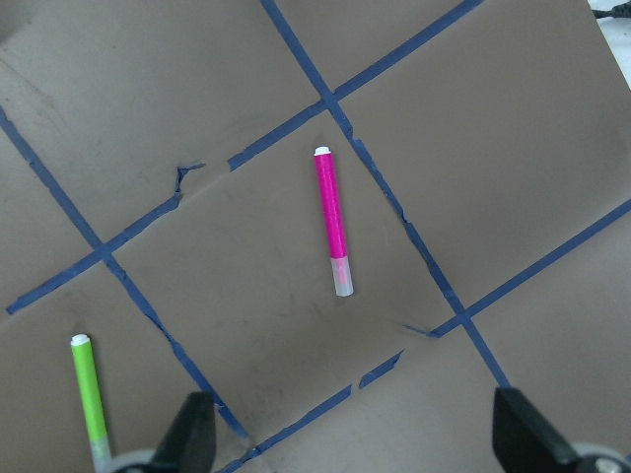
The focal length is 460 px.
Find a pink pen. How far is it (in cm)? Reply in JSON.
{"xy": [322, 157], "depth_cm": 39.4}
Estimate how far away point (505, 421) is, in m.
0.137
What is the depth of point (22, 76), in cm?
37.7
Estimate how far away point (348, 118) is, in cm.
40.3
